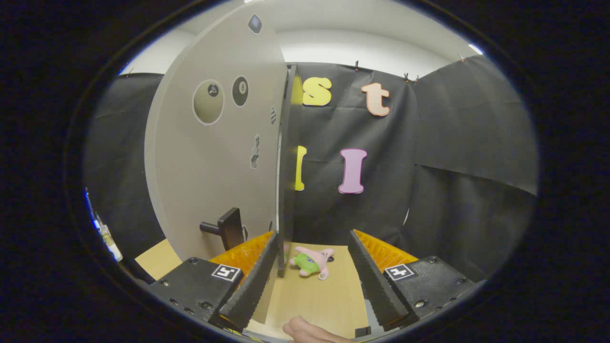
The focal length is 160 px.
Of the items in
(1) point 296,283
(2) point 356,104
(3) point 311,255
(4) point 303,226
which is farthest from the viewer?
(4) point 303,226

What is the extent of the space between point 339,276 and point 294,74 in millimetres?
943

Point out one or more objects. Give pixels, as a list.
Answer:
- shoe cabinet door (219, 143)

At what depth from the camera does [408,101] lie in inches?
31.30

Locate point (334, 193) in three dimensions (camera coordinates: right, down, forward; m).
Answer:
(0.153, 0.110, 0.958)

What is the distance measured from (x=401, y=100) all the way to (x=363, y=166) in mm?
604

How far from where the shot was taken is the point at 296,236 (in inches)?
40.88

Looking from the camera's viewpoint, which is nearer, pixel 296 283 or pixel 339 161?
pixel 296 283

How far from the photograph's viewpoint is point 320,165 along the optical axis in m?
0.925

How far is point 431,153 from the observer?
685 millimetres

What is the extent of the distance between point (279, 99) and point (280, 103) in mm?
14

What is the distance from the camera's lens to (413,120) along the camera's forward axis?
804 mm

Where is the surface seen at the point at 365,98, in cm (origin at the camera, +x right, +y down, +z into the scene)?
(35.3, -57.0, 82.1)

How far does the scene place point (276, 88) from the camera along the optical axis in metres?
0.302

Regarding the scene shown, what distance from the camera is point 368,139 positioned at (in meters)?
0.871

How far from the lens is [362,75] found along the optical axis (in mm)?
789

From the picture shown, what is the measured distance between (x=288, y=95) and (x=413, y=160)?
90.2cm

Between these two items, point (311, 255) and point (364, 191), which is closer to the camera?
point (311, 255)
